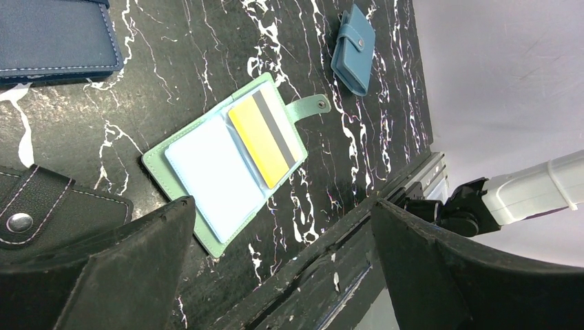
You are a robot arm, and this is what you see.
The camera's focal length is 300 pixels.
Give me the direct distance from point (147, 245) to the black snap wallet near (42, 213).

roughly 94mm

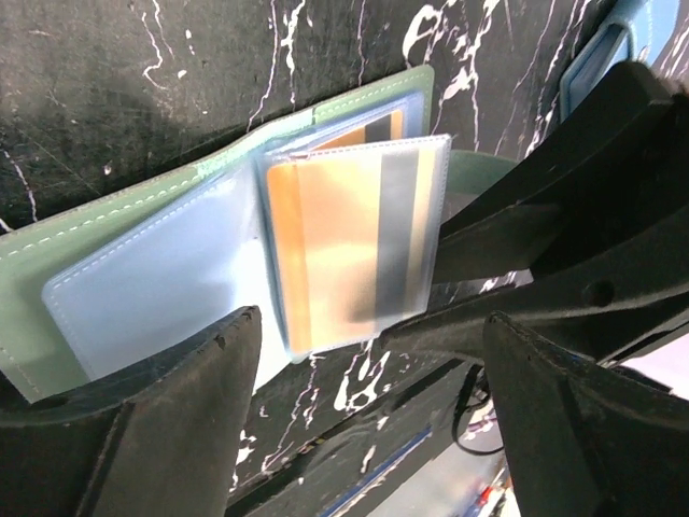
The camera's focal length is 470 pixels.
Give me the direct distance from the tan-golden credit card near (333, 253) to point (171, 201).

roughly 56mm

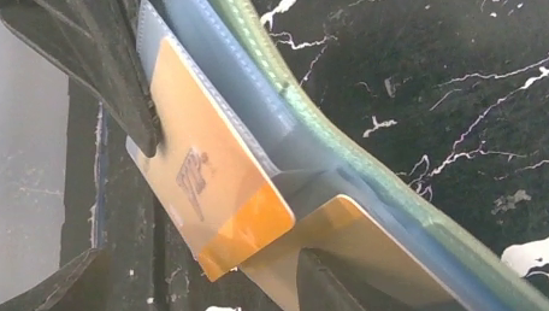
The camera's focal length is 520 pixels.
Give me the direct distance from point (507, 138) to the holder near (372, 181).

roughly 105mm

